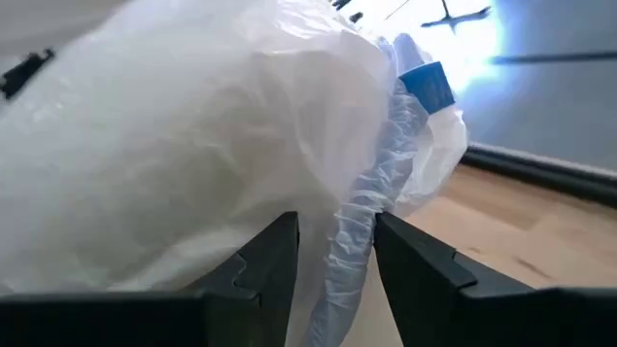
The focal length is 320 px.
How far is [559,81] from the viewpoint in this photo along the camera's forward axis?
1.615 metres

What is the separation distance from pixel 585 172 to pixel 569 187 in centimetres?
2.0

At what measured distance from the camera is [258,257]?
71mm

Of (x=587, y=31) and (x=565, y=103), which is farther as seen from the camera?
(x=587, y=31)

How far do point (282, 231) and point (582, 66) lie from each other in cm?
214.8

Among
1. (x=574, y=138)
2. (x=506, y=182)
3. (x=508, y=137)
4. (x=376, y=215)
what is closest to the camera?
(x=376, y=215)

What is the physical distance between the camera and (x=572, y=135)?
1.334 m

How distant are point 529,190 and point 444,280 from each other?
0.351 m

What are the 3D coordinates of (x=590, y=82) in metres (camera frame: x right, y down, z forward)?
(1.356, -0.439, 1.496)

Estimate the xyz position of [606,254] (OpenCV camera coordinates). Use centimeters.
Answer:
(25.0, 6.8, 26.1)

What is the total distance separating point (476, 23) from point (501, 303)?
10.434 feet

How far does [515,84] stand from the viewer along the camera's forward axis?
1788mm

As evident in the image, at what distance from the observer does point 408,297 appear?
79 millimetres

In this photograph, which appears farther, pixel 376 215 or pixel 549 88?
pixel 549 88

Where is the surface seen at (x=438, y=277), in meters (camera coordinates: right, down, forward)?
(0.027, 0.022, 0.065)

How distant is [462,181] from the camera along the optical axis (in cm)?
40.0

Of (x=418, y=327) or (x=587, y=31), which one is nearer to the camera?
(x=418, y=327)

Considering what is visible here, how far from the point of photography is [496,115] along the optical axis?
168.9 cm

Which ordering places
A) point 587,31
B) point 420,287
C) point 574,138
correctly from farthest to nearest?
point 587,31
point 574,138
point 420,287

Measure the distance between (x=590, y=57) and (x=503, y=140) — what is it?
2.223ft

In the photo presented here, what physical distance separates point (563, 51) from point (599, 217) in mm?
2037

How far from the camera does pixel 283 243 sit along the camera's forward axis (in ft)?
0.260

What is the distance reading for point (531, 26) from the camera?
2121 mm
